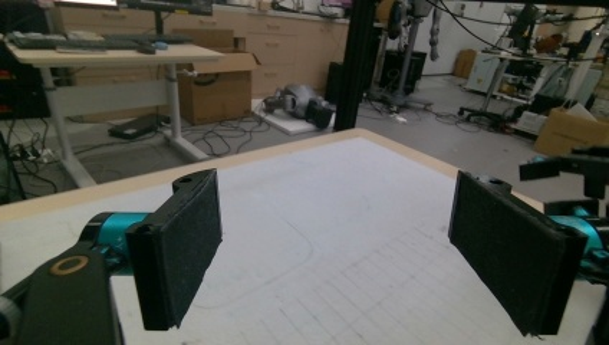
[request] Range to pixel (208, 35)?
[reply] 249.0 centimeters.
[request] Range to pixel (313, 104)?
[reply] 262.4 centimeters.
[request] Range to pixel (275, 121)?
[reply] 259.0 centimeters.
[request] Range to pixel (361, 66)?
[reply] 142.1 centimeters.
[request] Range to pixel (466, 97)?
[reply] 440.1 centimeters.
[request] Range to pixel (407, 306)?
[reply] 29.4 centimeters.
